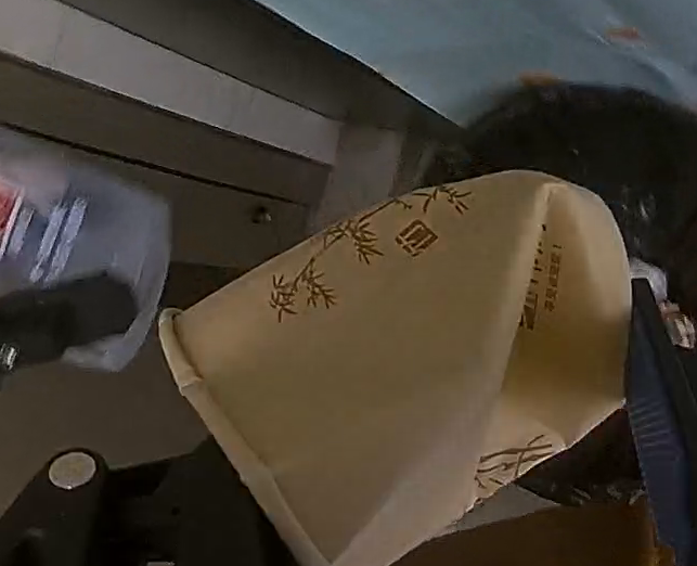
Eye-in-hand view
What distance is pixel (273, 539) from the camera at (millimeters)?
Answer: 75
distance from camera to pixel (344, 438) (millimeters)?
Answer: 87
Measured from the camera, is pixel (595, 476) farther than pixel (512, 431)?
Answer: yes
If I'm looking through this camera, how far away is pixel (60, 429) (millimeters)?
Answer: 894
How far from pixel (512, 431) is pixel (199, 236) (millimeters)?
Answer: 904
